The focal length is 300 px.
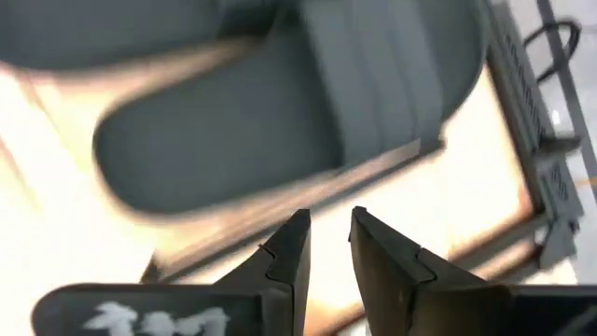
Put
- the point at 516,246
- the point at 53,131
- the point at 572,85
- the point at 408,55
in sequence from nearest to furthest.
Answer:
the point at 408,55, the point at 53,131, the point at 516,246, the point at 572,85

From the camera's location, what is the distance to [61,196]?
1.034 feet

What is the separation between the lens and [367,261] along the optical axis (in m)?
0.084

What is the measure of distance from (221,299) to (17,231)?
40.3 cm

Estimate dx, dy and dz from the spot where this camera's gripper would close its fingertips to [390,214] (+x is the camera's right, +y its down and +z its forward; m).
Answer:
(0.104, 0.039, 0.266)

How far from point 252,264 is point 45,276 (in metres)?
0.378

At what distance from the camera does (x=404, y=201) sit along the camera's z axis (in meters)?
0.376

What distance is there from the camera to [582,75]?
138.2 centimetres

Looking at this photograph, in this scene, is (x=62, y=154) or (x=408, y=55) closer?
(x=408, y=55)

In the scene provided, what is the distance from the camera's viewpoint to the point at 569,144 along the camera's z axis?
392 mm

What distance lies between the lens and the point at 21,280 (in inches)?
12.41

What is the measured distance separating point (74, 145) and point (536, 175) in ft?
1.817

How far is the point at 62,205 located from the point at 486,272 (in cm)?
50.5

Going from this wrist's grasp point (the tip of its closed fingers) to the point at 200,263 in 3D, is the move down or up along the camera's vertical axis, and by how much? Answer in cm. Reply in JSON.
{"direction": "down", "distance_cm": 9.0}

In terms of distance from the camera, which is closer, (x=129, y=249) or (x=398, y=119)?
(x=398, y=119)

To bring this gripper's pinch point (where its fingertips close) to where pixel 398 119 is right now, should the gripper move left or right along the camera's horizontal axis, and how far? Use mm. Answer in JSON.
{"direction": "right", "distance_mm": 72}

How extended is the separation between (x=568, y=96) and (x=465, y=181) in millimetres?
1472

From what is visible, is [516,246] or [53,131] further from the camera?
[516,246]

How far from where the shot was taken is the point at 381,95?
9.62 inches

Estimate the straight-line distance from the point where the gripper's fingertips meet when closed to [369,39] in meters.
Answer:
0.184

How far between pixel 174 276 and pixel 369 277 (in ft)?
1.035

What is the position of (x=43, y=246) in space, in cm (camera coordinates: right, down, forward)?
(-27.3, 8.4, 31.6)

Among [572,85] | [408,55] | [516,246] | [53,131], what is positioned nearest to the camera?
[408,55]

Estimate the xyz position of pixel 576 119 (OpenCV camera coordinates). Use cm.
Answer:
(129.3, -23.1, 138.2)

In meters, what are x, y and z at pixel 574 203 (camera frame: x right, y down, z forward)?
(0.372, 0.047, 0.400)

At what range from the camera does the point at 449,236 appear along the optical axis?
1.275ft

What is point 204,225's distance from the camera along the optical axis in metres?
0.341
